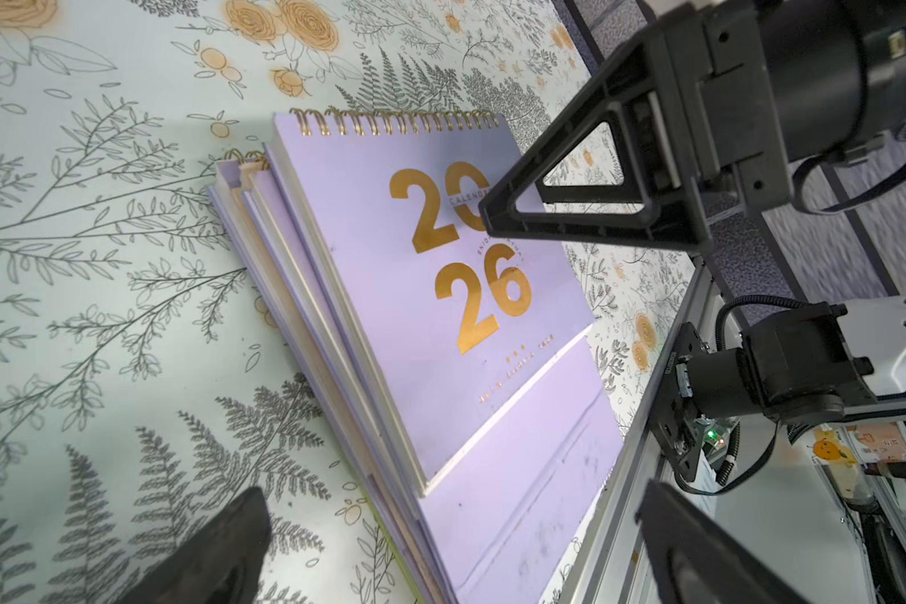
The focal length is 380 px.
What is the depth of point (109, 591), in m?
0.122
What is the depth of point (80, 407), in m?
0.131
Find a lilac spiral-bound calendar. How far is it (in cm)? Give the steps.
Pixel: (433, 319)
Edge pixels: (332, 110), (562, 552)
Span in pixels = sqrt((562 - 332)**2 + (552 - 110)**2) = 498 px
Physical span ~ 20.9 cm
Depth = focal length * physical span / span in pixels = 380 * 20.9 / 498 = 15.9 cm
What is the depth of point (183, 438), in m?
0.146
